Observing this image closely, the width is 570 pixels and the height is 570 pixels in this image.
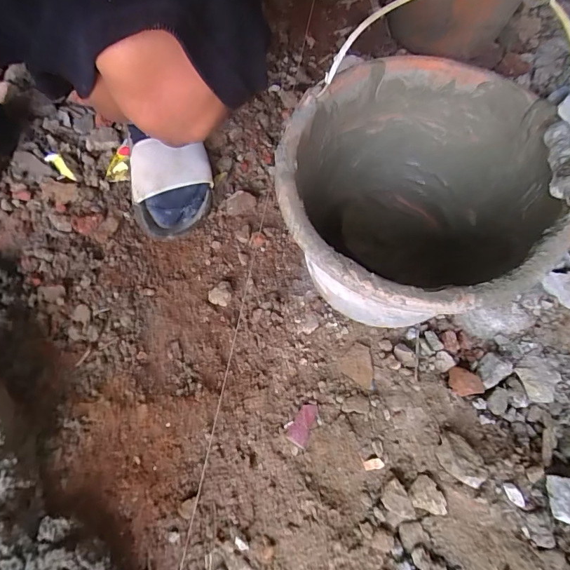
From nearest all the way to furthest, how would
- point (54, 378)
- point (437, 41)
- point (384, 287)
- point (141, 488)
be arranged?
point (384, 287) < point (141, 488) < point (54, 378) < point (437, 41)

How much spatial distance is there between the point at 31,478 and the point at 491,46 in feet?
3.134

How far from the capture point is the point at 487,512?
40.7cm

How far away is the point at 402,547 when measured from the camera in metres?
0.398

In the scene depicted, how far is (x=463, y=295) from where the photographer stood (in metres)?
0.298

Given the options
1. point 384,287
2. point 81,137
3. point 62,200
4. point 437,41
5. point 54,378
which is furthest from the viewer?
point 437,41

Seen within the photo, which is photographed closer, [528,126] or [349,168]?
[528,126]

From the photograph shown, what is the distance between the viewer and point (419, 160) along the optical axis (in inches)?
19.77

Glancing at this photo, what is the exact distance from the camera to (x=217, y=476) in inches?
16.37

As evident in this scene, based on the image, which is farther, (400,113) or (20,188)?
(20,188)

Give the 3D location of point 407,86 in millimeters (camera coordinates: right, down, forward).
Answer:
(134, -218, 436)

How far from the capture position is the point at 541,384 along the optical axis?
491 mm

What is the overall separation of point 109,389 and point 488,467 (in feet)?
1.379

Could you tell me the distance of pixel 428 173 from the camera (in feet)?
1.663

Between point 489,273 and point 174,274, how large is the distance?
390mm

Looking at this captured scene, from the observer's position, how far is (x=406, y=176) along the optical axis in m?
0.526

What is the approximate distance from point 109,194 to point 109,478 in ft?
1.242

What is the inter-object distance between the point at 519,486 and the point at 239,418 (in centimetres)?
29.3

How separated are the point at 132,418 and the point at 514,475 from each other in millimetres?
408

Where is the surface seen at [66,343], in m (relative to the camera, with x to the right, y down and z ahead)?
(-0.264, 0.070, 0.469)

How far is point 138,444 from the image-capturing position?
426 millimetres

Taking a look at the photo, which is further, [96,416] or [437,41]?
[437,41]

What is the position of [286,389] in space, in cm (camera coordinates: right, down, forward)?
(0.1, 11.8, 45.1)
